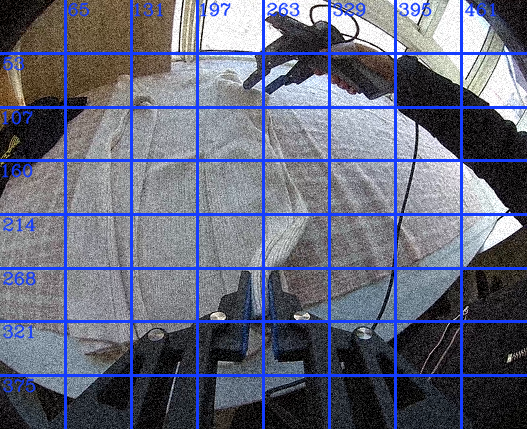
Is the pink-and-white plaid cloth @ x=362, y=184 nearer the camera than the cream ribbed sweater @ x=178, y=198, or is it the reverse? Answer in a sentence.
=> Of the cream ribbed sweater @ x=178, y=198 and the pink-and-white plaid cloth @ x=362, y=184, the one nearer the lens is the cream ribbed sweater.
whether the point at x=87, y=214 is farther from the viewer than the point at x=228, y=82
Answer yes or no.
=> No.
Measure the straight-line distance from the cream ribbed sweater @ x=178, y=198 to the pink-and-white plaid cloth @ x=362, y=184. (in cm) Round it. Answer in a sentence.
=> The distance of the cream ribbed sweater @ x=178, y=198 from the pink-and-white plaid cloth @ x=362, y=184 is about 27 cm.
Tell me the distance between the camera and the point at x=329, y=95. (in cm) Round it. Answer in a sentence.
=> The picture puts the point at x=329, y=95 at a depth of 45 cm.
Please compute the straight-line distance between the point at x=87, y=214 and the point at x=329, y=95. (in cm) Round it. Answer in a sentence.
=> The point at x=87, y=214 and the point at x=329, y=95 are 59 cm apart.
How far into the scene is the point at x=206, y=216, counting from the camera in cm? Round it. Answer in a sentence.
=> The camera's distance to the point at x=206, y=216 comes out to 21 cm.
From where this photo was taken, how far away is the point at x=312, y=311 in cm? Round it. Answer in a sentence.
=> The distance between the lens and the point at x=312, y=311 is 19 cm.
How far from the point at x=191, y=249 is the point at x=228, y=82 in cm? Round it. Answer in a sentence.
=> The point at x=228, y=82 and the point at x=191, y=249 sit about 33 cm from each other.
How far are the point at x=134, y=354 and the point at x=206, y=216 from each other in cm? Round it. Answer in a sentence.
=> Measured point to point, the point at x=134, y=354 and the point at x=206, y=216 are 17 cm apart.
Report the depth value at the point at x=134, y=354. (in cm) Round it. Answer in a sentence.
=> The point at x=134, y=354 sits 5 cm from the camera.
